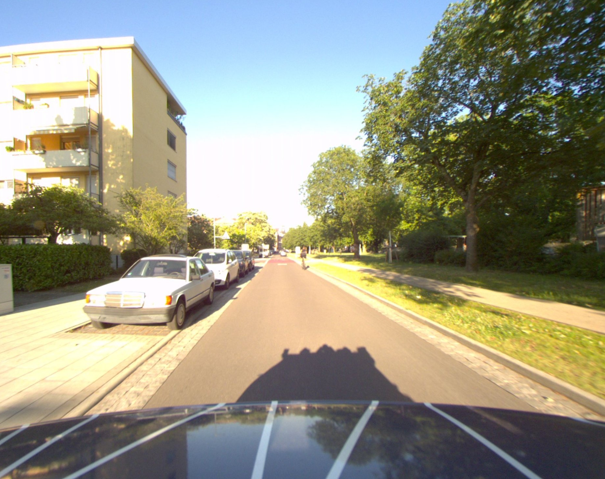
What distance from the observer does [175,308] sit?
5.28 m

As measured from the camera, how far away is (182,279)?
7.16 meters

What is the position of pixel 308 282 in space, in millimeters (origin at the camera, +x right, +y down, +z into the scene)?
(211, 2086, 14309)

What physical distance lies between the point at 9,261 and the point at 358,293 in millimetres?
11768

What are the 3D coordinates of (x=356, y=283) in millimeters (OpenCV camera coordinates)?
(2289, 1973, 13345)

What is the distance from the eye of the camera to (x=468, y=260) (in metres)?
14.3

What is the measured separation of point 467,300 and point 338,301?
137 inches

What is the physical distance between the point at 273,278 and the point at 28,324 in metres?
12.0

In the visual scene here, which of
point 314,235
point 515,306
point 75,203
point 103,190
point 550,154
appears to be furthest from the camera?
point 314,235

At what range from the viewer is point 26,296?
29.2 feet

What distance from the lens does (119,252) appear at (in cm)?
1895

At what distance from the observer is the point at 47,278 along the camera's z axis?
9.05 metres

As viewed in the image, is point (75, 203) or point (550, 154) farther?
point (550, 154)

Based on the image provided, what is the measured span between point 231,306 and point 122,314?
355 cm

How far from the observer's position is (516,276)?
12.6m

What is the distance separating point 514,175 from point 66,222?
18395mm

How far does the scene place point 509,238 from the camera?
1373 cm

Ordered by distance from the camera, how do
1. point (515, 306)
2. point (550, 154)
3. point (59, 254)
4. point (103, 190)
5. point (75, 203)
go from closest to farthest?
1. point (515, 306)
2. point (59, 254)
3. point (75, 203)
4. point (550, 154)
5. point (103, 190)

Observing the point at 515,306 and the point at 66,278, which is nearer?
the point at 515,306

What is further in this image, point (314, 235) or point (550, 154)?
point (314, 235)

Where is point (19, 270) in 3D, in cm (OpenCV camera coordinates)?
(-928, 100, 884)

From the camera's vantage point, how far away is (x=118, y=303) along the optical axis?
476 cm

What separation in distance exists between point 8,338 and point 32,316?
1.89 meters
